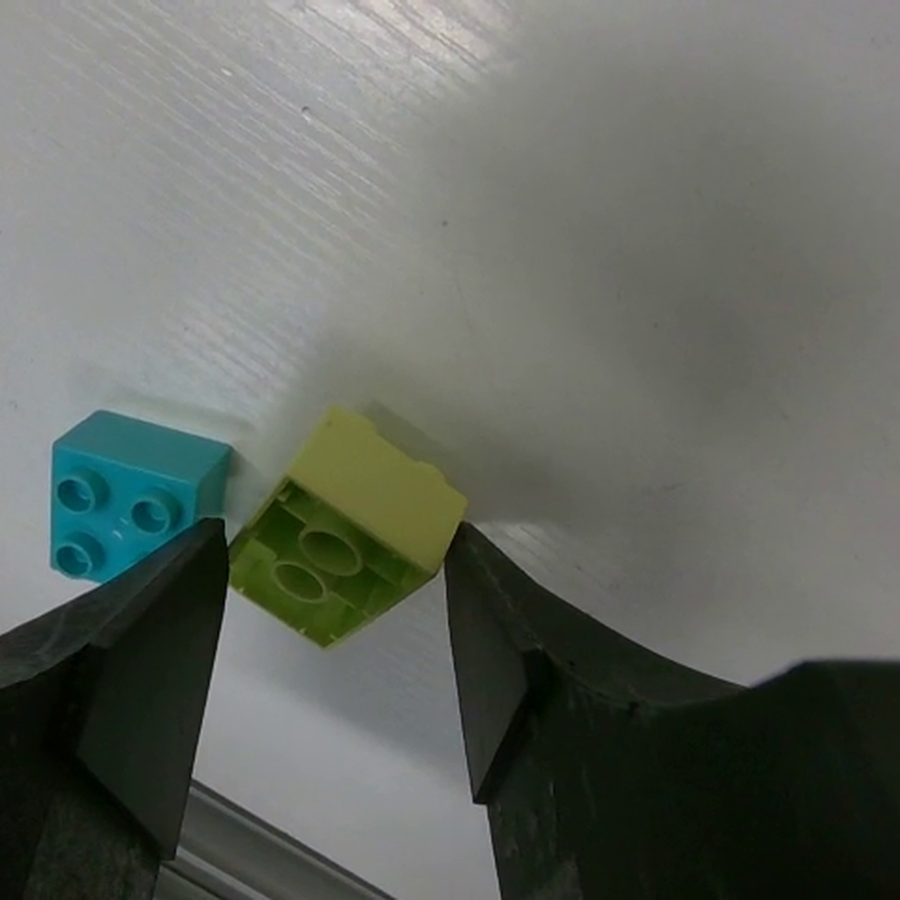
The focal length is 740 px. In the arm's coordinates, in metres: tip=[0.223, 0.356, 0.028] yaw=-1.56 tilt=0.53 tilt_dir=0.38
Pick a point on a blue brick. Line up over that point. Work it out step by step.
Blue brick: at (130, 494)
Spot straight below the gripper: (332, 539)
Offset right in the image ≈ -0.039 m
Offset up in the image ≈ 0.010 m
Image right, in the arm's axes = (cos(yaw), sin(yaw)) = (cos(-1.56), sin(-1.56)) = (0.011, -1.000)
Image up, in the arm's axes = (-sin(yaw), cos(yaw)) = (1.000, 0.011)
Move = offset right * image right + offset up * image up = -0.039 * (0.011, -1.000) + 0.010 * (1.000, 0.011) = (0.010, 0.039) m
New position = tip + move = (0.223, 0.356) + (0.010, 0.039) = (0.233, 0.395) m
Distance to move = sqrt(0.010^2 + 0.039^2) = 0.040 m
Lined up already (within 0.02 m)? 0.040 >= 0.02, so no
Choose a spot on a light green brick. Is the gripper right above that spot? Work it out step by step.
Light green brick: at (355, 525)
Spot straight below the gripper: (332, 539)
Offset right in the image ≈ 0.007 m
Offset up in the image ≈ 0.011 m
Image right, in the arm's axes = (cos(yaw), sin(yaw)) = (cos(-1.56), sin(-1.56)) = (0.011, -1.000)
Image up, in the arm's axes = (-sin(yaw), cos(yaw)) = (1.000, 0.011)
Move = offset right * image right + offset up * image up = 0.007 * (0.011, -1.000) + 0.011 * (1.000, 0.011) = (0.011, -0.007) m
New position = tip + move = (0.223, 0.356) + (0.011, -0.007) = (0.234, 0.349) m
Distance to move = sqrt(0.011^2 + (-0.007)^2) = 0.013 m
Lined up (within 0.02 m)? 0.013 < 0.02, so yes
